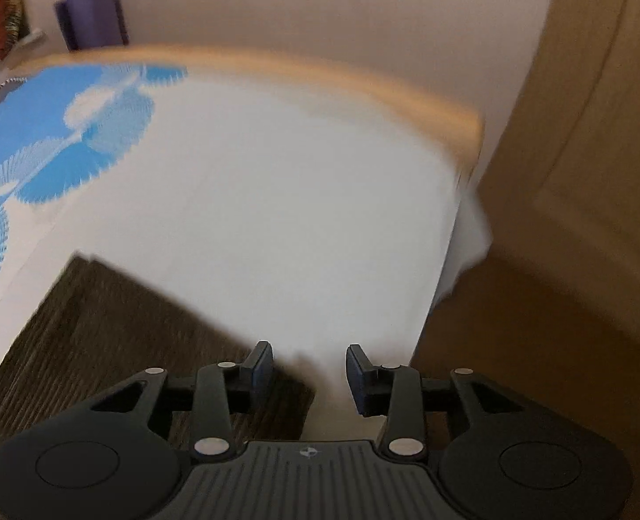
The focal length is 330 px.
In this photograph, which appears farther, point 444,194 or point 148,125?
point 148,125

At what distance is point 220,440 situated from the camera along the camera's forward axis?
0.186 ft

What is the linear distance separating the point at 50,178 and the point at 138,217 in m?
0.21

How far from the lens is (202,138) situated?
1.199ft

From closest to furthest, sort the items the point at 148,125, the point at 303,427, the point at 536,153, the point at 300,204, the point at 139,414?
the point at 139,414, the point at 303,427, the point at 300,204, the point at 148,125, the point at 536,153

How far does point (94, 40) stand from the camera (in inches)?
29.73

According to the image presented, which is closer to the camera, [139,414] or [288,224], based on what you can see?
[139,414]

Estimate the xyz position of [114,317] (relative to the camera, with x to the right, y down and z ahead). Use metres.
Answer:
(-0.160, 0.044, 0.220)

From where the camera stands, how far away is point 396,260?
0.872 feet

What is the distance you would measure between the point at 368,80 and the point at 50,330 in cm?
47.2

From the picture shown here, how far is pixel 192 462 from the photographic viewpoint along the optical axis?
5.1cm

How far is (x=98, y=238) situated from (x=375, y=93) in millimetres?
376

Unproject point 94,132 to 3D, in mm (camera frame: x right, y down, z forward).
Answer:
(-341, -200, 391)

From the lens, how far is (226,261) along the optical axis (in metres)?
0.26

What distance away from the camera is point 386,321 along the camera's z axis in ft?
0.77

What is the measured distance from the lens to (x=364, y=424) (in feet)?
0.62

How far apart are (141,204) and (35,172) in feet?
0.85

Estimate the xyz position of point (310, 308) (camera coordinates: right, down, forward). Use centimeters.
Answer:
(-0.7, 3.5, 23.9)

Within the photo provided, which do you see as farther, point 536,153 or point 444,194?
point 536,153

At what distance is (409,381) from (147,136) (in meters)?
0.43

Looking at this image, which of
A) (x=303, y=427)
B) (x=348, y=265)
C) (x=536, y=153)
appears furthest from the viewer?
(x=536, y=153)

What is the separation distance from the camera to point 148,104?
16.80 inches

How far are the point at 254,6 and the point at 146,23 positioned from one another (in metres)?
0.46
